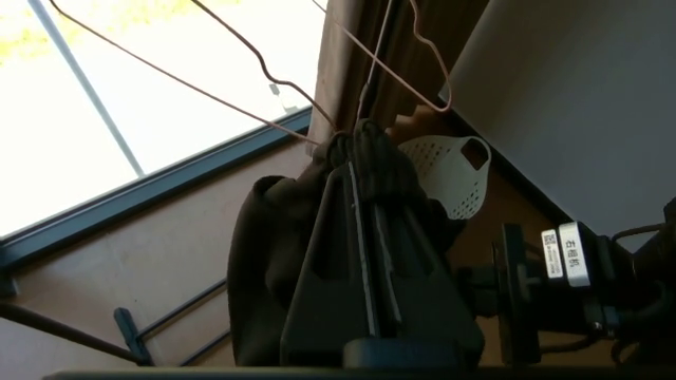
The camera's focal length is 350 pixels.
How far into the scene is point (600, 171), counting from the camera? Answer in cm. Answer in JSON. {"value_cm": 141.1}
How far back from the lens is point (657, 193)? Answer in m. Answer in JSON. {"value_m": 1.283}
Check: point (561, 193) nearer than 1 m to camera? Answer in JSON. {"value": false}
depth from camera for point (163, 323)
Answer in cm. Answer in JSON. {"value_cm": 121.6}
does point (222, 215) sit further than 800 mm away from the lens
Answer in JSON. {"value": true}
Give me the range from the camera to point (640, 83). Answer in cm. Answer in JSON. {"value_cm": 117.8}
